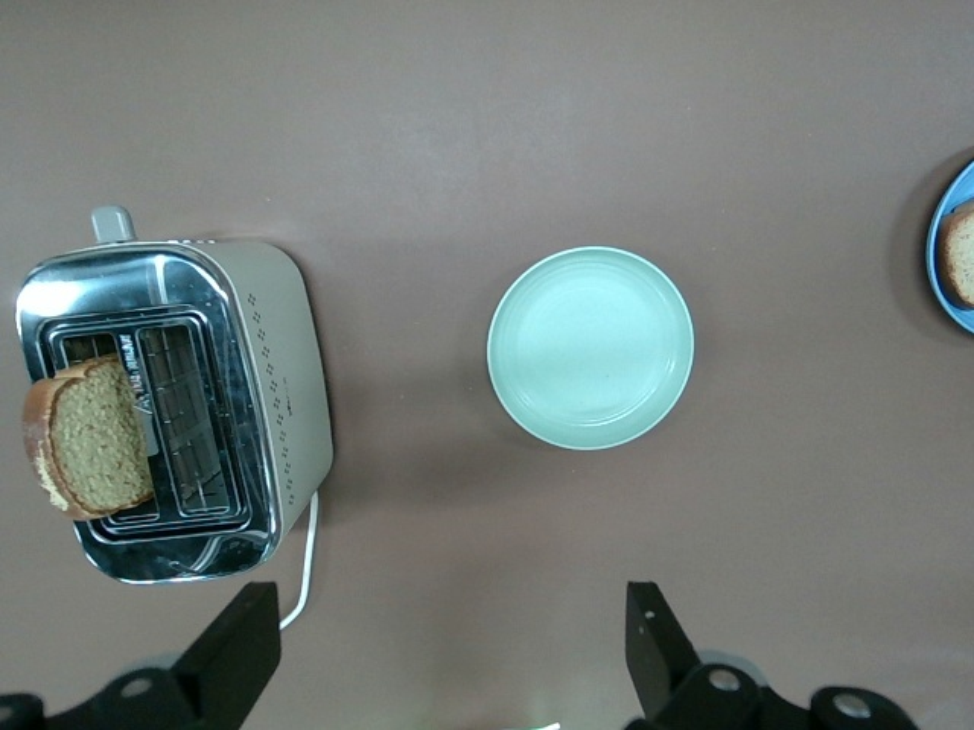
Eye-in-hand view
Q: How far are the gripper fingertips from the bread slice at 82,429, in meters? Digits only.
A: 0.345
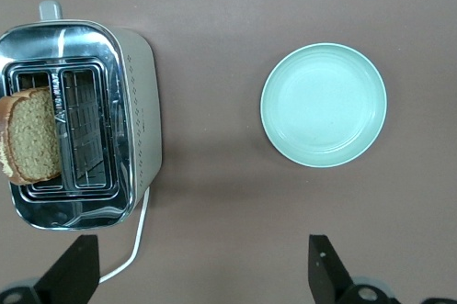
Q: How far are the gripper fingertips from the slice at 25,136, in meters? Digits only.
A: 0.307
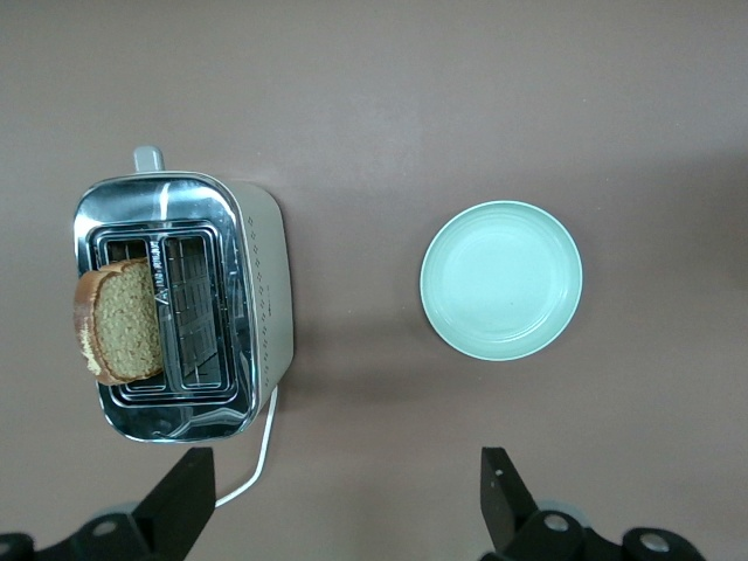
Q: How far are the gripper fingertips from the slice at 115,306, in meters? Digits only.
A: 0.305
